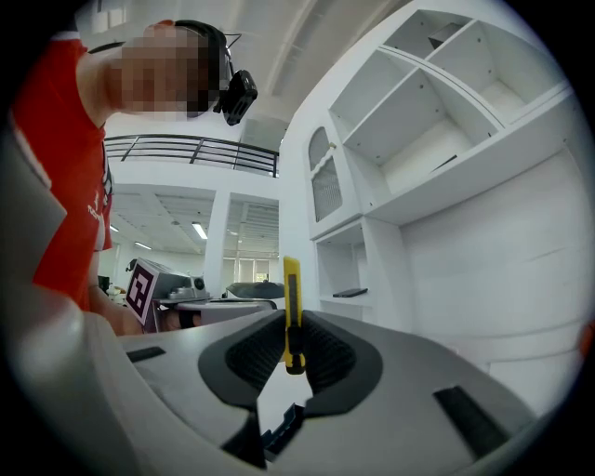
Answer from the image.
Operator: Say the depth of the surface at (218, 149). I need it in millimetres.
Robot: Around 2112 millimetres
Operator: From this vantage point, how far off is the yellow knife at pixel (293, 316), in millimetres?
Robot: Around 102 millimetres
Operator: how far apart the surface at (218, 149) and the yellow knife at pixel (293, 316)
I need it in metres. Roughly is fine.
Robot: Around 2.98 metres
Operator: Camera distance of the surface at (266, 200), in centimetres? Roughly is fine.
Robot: Around 213 centimetres
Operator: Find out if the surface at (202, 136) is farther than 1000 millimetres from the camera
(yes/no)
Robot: Yes
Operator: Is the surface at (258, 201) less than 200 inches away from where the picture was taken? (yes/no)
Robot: Yes
